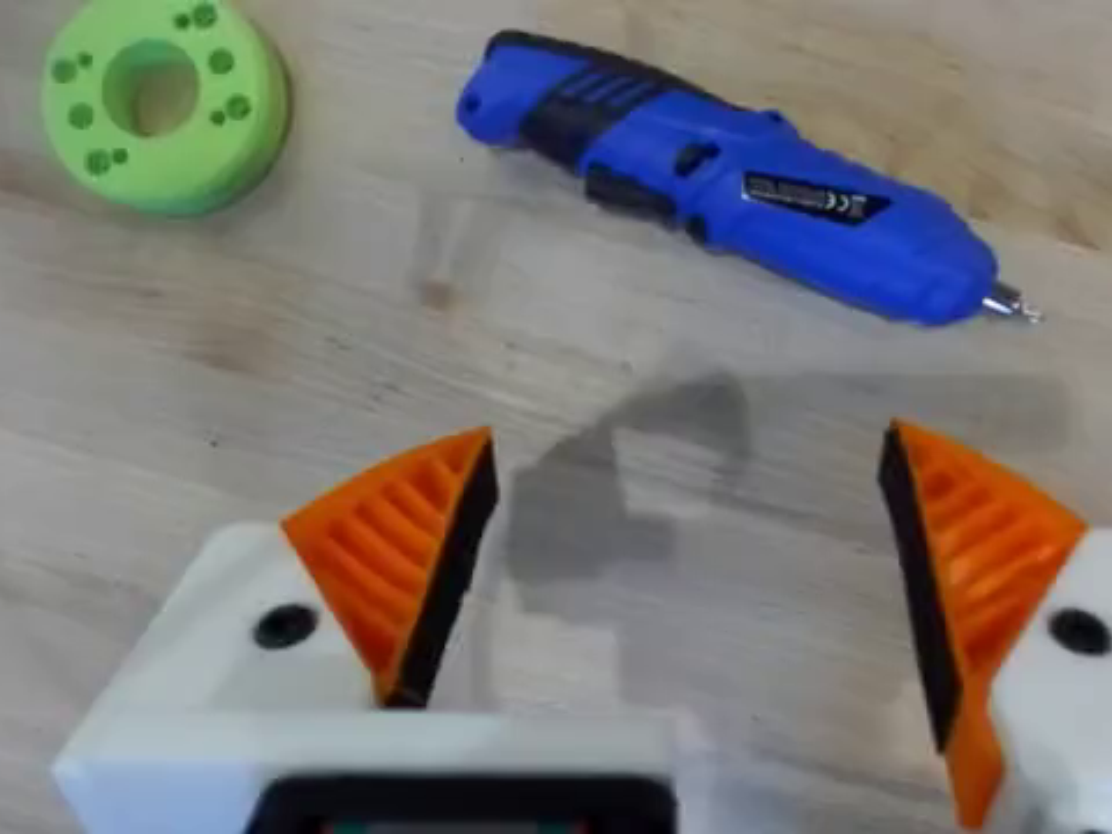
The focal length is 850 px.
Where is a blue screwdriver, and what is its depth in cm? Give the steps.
Location: (719, 198)
Endpoints: (728, 254), (783, 119)
Apparent size = sqrt((783 - 728)^2 + (254 - 119)^2) = 146 px
Real size ≈ 5.2 cm
Depth = focal length * real size / apparent size = 850 * 5.2 / 146 = 30.3 cm
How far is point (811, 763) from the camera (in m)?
0.330
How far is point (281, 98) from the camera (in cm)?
33.5
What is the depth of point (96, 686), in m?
0.336
